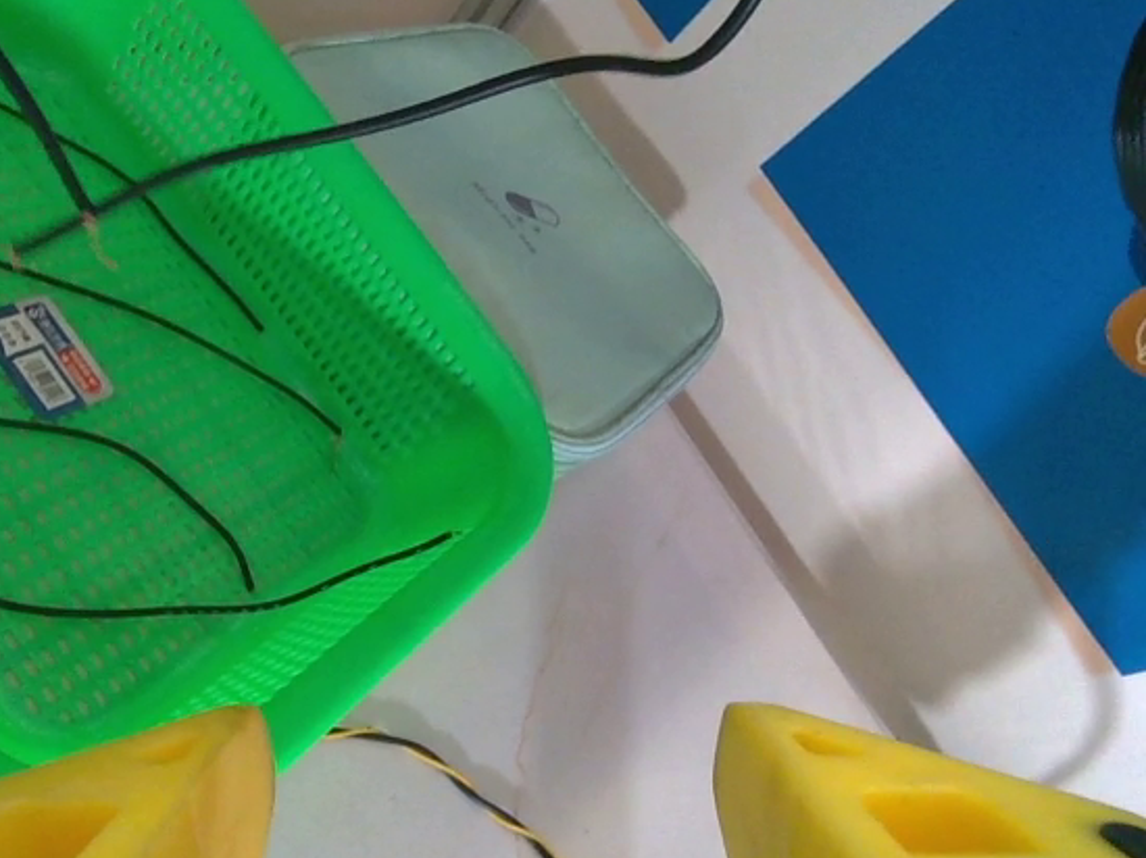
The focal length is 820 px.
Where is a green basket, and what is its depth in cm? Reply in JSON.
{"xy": [148, 63], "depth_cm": 39.9}
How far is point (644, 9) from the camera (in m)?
0.59
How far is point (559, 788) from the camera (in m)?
0.40
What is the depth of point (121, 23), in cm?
39.5
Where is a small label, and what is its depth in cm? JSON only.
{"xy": [28, 334], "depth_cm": 34.6}
